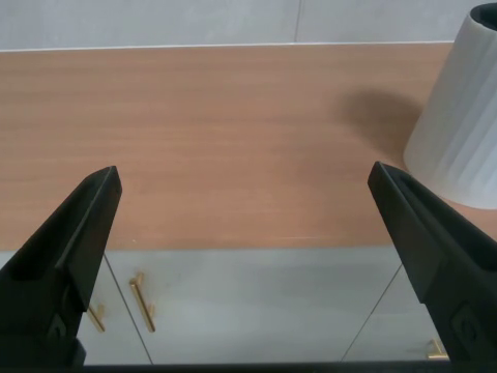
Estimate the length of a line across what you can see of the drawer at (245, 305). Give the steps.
Actual size ≈ 37.9 cm
Edges: (129, 308), (375, 303)
Size in the image = √((375 - 129)² + (308 - 303)²) = 246 px
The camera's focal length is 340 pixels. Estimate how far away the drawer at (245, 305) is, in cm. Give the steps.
Distance from the camera = focal length × actual size / size in the image = 340 × 37.9 / 246 = 52.4 cm
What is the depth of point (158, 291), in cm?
46.2
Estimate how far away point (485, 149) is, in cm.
35.5
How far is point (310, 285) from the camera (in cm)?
46.1
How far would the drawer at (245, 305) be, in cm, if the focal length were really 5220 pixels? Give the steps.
Distance from the camera = focal length × actual size / size in the image = 5220 × 37.9 / 246 = 804.2 cm
